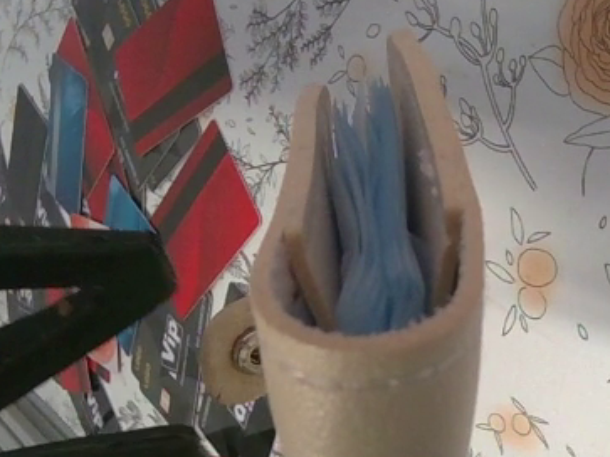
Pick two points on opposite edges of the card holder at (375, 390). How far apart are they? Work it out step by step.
Real size ≈ 1.5 cm
Edge pixels: (259, 353), (477, 359)
Size in pixels = √((477 - 259)² + (359 - 353)²) = 218 px
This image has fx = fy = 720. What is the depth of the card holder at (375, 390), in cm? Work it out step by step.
Distance from the camera = focal length × real size / size in pixels = 720 × 1.5 / 218 = 5.0 cm
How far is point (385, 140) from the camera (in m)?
0.08
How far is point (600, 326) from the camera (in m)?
0.19
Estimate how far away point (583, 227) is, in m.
0.19
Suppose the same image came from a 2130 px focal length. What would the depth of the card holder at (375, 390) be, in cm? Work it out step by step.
Distance from the camera = focal length × real size / size in pixels = 2130 × 1.5 / 218 = 14.7 cm
